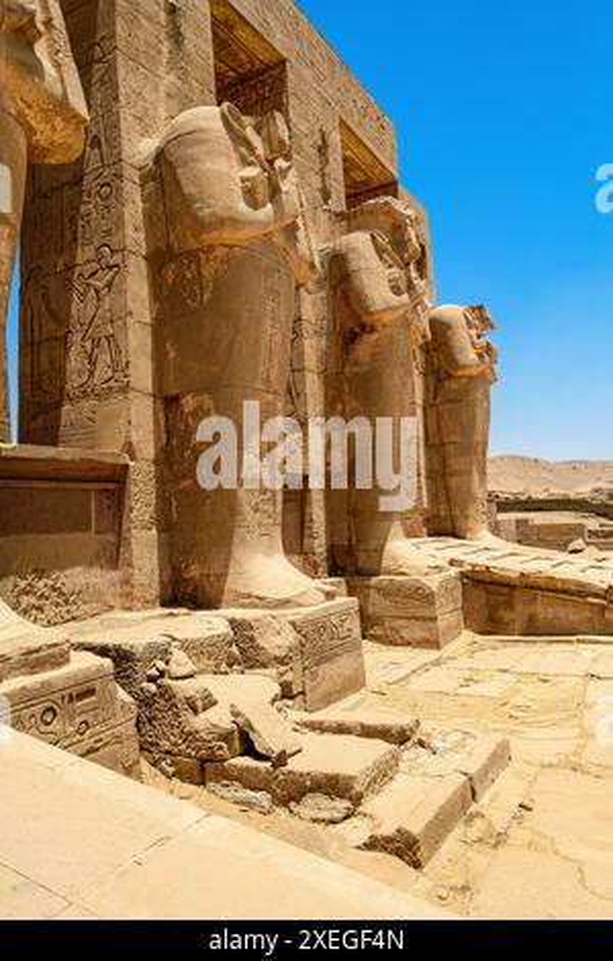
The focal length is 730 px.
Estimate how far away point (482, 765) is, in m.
2.93
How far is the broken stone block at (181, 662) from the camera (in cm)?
296.9
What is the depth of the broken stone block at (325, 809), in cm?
244.7
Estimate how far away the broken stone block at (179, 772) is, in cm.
274.0
